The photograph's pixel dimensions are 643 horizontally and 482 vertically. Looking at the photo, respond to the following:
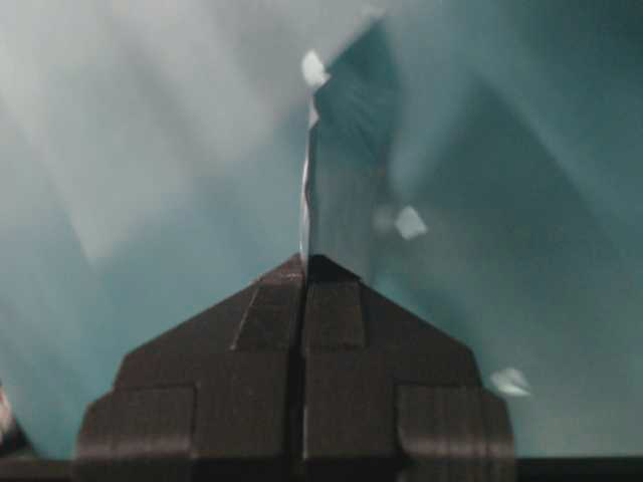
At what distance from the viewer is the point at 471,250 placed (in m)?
0.303

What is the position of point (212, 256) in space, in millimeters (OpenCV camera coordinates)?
(-57, 3, 354)

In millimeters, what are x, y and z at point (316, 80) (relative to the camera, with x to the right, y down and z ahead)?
(0, -83, 319)

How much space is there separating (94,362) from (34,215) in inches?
3.77

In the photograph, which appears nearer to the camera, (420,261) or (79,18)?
(420,261)

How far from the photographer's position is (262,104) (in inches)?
13.09

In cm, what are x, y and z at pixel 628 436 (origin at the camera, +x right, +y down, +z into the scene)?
(13.8, 8.2, 28.9)

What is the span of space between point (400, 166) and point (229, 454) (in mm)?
242

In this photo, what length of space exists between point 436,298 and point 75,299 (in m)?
0.215

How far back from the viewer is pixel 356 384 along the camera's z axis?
0.083 meters

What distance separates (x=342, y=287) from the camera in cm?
12.5

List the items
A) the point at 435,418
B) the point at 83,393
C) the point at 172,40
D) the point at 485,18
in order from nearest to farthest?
the point at 435,418, the point at 485,18, the point at 172,40, the point at 83,393

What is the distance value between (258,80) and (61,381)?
0.718 ft

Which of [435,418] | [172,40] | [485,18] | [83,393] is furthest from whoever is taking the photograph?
[83,393]

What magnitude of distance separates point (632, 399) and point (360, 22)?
0.211 meters

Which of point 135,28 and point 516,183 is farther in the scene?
point 135,28

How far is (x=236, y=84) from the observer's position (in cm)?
33.6

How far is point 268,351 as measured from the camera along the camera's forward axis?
0.315ft

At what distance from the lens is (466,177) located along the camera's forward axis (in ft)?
0.983

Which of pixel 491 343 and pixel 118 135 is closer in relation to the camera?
pixel 491 343

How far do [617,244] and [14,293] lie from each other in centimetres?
34.1

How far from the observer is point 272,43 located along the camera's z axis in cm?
32.6

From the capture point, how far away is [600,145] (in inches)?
10.92
